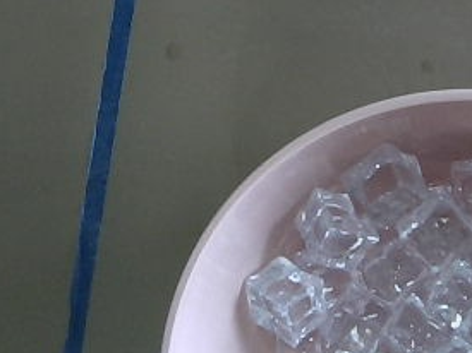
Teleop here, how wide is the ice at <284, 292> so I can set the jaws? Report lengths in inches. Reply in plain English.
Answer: Something like 1.3 inches.
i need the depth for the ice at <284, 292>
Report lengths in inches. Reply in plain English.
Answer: 11.9 inches from the camera.
